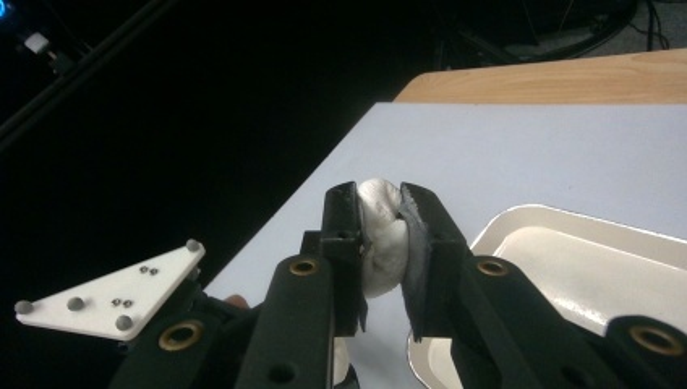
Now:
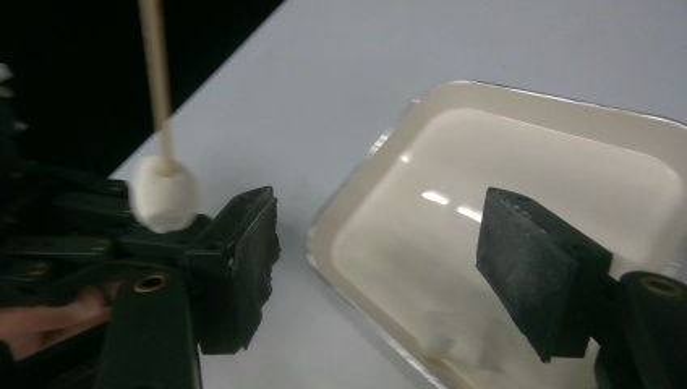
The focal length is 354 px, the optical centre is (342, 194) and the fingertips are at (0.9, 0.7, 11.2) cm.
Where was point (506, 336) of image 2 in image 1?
out of view
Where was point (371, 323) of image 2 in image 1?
out of view
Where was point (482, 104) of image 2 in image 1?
[549, 224]
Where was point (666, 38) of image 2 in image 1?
out of view
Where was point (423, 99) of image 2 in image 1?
[498, 219]
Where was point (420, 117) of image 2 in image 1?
[496, 233]
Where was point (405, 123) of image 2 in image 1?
[484, 240]
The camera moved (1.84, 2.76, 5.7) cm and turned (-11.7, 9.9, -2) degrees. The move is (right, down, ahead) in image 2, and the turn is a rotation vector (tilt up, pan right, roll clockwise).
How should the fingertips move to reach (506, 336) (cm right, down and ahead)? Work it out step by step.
Match in image 1: out of view, so can't triangulate
Depth by eye ~ 15.1 cm
Right of the camera = (x - centre x) * depth / focal length = (506 - 342) * 15.1 / 354 = 7.0 cm
Down from the camera = (y - centre y) * depth / focal length = (336 - 194) * 15.1 / 354 = 6.1 cm
From the fingertips = (right, down, depth) - fingertips = (7.0, 6.1, 15.1) - (0.9, 0.7, 11.2) = (6.1, 5.4, 3.9) cm
If I closed now, would that point be between the fingertips? no
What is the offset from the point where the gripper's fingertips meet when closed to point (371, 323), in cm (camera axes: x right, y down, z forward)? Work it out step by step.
Match in image 1: out of view, so can't triangulate
Depth by eye ~ 16.6 cm
Right of the camera = (x - centre x) * depth / focal length = (371 - 342) * 16.6 / 354 = 1.4 cm
Down from the camera = (y - centre y) * depth / focal length = (323 - 194) * 16.6 / 354 = 6.0 cm
From the fingertips = (right, down, depth) - fingertips = (1.4, 6.0, 16.6) - (0.9, 0.7, 11.2) = (0.5, 5.3, 5.4) cm
If I closed now, would that point be between the fingertips? no
